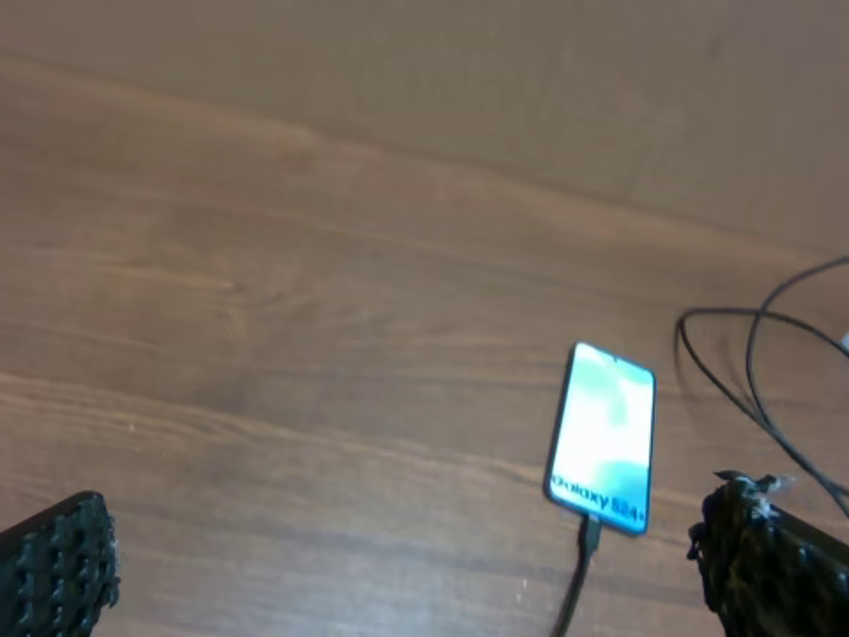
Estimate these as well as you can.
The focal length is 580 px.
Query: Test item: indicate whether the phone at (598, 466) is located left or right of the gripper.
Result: right
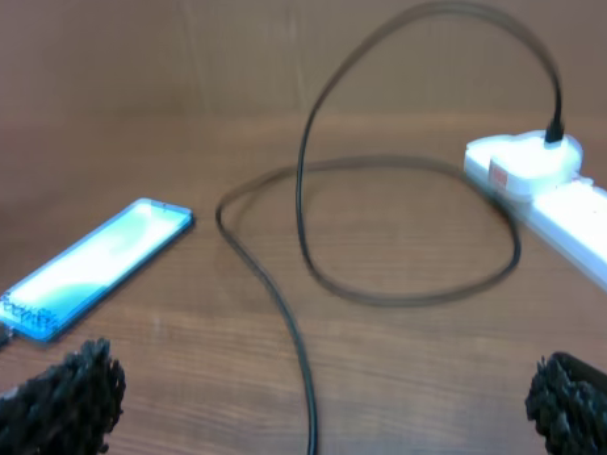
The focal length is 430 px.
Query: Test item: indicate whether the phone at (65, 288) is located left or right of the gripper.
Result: left
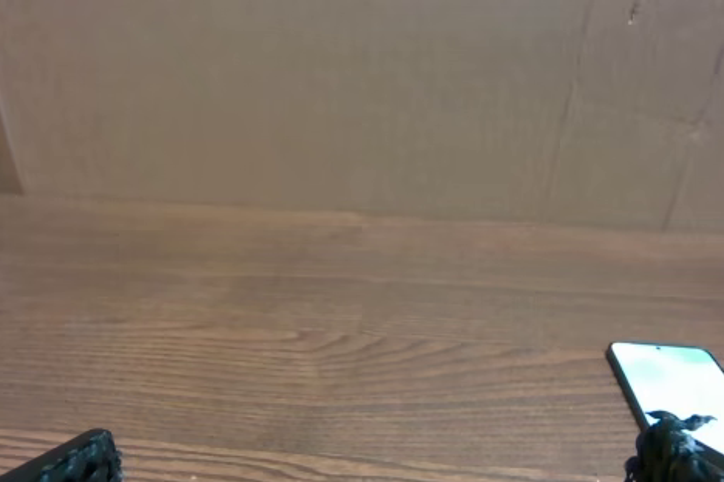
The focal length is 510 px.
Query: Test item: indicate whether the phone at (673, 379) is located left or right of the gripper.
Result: right
